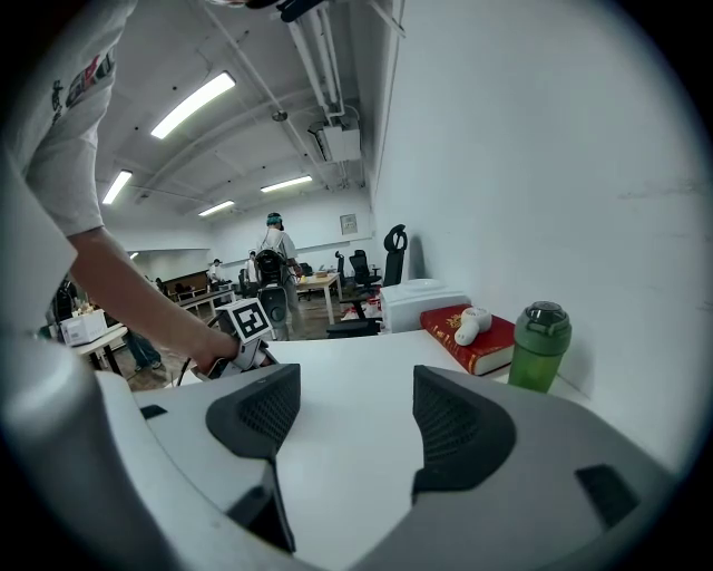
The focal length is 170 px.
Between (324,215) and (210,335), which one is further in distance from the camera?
(324,215)

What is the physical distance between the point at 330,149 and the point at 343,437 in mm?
3469

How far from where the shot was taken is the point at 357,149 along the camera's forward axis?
8.357ft

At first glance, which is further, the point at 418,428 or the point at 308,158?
the point at 308,158

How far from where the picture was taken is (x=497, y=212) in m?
0.342

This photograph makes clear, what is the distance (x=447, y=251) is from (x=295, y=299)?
180.4 cm

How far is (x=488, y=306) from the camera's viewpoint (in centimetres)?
42.5

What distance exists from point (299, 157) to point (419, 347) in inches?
179.03

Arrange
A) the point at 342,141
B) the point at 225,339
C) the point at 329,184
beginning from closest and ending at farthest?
the point at 225,339 → the point at 342,141 → the point at 329,184

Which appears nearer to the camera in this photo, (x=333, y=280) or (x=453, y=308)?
(x=453, y=308)

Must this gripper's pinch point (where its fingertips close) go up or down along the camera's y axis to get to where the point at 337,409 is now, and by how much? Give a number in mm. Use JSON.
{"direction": "down", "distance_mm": 165}

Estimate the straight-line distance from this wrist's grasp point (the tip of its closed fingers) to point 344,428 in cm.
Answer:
19.8

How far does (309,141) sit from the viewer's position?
2.726 metres

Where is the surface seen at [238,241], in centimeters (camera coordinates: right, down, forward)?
(-400.9, -150.3, 524.9)

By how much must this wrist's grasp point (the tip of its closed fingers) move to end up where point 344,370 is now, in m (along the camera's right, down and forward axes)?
(-0.008, 0.148, 0.254)

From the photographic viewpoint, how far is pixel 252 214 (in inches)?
198.41

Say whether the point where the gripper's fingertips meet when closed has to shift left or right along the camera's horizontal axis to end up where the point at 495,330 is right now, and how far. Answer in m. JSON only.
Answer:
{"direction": "right", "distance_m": 0.340}

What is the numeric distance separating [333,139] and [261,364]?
3159 millimetres

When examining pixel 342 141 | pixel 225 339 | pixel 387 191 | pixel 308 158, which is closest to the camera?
pixel 225 339

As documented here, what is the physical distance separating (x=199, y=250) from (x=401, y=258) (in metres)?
7.368

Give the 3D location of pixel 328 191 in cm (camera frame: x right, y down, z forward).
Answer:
(-73.0, -288.5, 483.7)

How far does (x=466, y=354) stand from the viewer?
27.7 centimetres

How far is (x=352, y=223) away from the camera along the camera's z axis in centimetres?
506.4

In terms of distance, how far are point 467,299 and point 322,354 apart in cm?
51.3

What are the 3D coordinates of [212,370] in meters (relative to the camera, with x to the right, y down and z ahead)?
(-0.220, 0.138, 0.202)

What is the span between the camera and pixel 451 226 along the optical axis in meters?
0.604

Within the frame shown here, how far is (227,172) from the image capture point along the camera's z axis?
3156 mm
